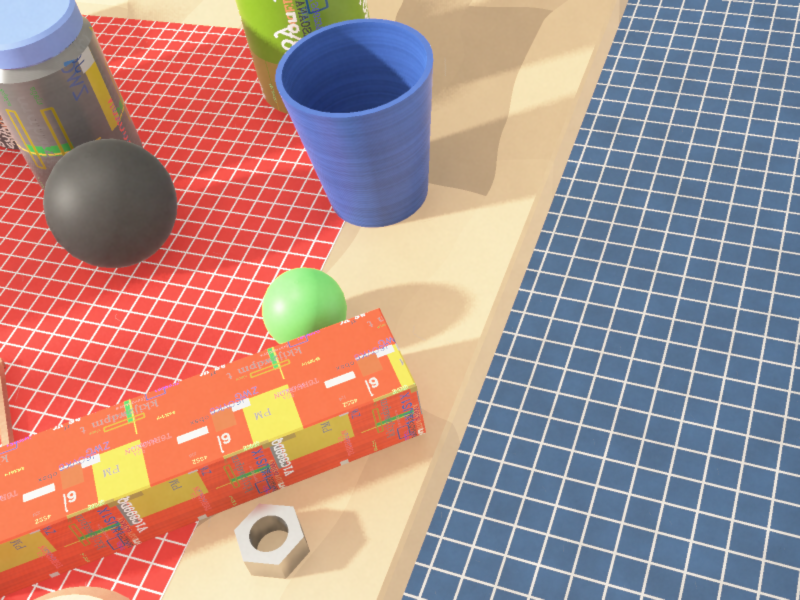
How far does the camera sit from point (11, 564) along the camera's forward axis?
1.296ft

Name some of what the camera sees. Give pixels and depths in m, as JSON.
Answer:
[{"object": "nut", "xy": [261, 527], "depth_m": 0.407}, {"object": "cup", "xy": [371, 143], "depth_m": 0.465}]

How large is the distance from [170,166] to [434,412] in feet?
0.784

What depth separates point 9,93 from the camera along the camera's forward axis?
0.502 meters

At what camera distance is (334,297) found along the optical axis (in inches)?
17.77

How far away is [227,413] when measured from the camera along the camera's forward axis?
409mm

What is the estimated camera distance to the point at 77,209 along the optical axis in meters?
0.477

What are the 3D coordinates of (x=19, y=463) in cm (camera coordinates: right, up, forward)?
(-15.7, -6.8, 40.6)

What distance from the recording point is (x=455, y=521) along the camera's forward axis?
4.010 ft

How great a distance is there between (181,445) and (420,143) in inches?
7.49

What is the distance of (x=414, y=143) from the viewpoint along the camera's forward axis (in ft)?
1.581

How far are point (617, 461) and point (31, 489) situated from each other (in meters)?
0.959

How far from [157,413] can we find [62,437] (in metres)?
0.041

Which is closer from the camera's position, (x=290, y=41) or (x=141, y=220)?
(x=141, y=220)

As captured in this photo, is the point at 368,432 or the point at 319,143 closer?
the point at 368,432

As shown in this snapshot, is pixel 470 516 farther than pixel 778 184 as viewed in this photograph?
No

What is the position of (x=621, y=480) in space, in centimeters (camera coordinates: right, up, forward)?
(27.8, -22.6, 122.9)

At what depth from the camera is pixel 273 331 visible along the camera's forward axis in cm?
45.3
